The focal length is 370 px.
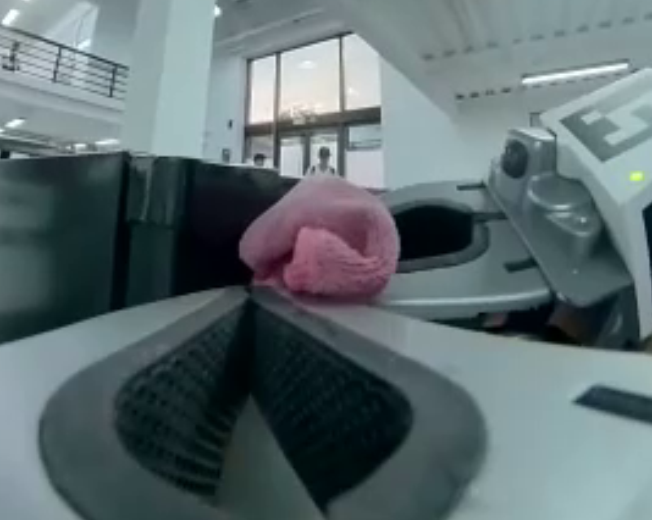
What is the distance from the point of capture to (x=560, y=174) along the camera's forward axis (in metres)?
0.161

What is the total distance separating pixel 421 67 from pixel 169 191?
446.9cm

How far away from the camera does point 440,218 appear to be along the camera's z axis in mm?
194

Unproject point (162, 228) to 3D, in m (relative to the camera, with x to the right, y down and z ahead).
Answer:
(-0.068, -0.010, 0.148)

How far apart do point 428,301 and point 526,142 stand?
8.8cm

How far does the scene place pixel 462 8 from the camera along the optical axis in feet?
9.132

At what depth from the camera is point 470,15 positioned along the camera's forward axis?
2.919 metres

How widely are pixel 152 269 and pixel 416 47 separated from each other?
4.321 metres

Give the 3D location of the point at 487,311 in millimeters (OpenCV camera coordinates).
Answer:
(60, 21, 146)

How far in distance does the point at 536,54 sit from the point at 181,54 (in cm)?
414.4

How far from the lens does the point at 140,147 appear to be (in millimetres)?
1092

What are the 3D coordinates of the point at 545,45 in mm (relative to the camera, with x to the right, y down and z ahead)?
(2579, -2110, 3474)

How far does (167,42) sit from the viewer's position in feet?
3.280

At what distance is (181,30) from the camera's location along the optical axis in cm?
104.0

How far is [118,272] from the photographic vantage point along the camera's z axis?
15.7cm

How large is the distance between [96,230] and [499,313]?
178 mm

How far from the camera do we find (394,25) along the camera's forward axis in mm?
2985

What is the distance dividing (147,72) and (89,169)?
1181 mm
